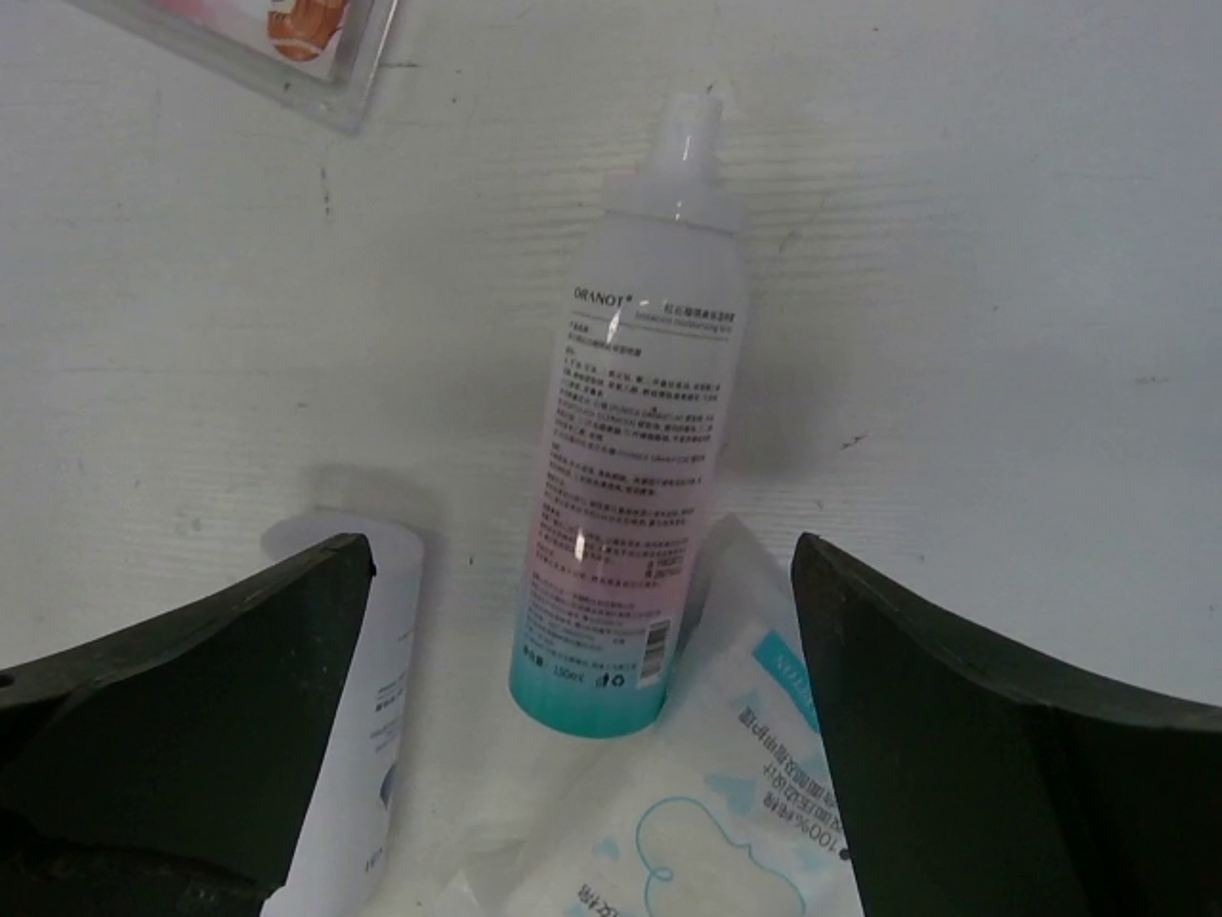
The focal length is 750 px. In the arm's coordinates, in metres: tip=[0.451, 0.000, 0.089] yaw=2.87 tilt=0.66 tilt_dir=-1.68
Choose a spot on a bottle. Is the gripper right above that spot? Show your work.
Bottle: at (631, 459)
Going straight down, the gripper lands at: (599, 514)
Offset right in the image: about 0.008 m
Offset up in the image: about 0.014 m
Image right, in the arm's axes = (cos(yaw), sin(yaw)) = (cos(2.87), sin(2.87)) = (-0.963, 0.268)
Image up, in the arm's axes = (-sin(yaw), cos(yaw)) = (-0.268, -0.963)
Move = offset right * image right + offset up * image up = 0.008 * (-0.963, 0.268) + 0.014 * (-0.268, -0.963) = (-0.011, -0.011) m
Target = tip + move = (0.451, 0.000) + (-0.011, -0.011) = (0.440, -0.011) m
Distance to move = sqrt((-0.011)^2 + (-0.011)^2) = 0.016 m
Lined up (within 0.02 m)? 0.016 < 0.02, so yes
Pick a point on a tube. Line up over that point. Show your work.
Tube: at (354, 765)
Going straight down, the gripper lands at: (599, 514)
Offset right in the image: about -0.073 m
Offset up in the image: about -0.082 m
Image right, in the arm's axes = (cos(yaw), sin(yaw)) = (cos(2.87), sin(2.87)) = (-0.963, 0.268)
Image up, in the arm's axes = (-sin(yaw), cos(yaw)) = (-0.268, -0.963)
Move = offset right * image right + offset up * image up = -0.073 * (-0.963, 0.268) + (-0.082) * (-0.268, -0.963) = (0.092, 0.059) m
Target = tip + move = (0.451, 0.000) + (0.092, 0.059) = (0.543, 0.059) m
Distance to move = sqrt(0.092^2 + 0.059^2) = 0.109 m
Lined up to begin with (within 0.02 m)? 0.109 >= 0.02, so no
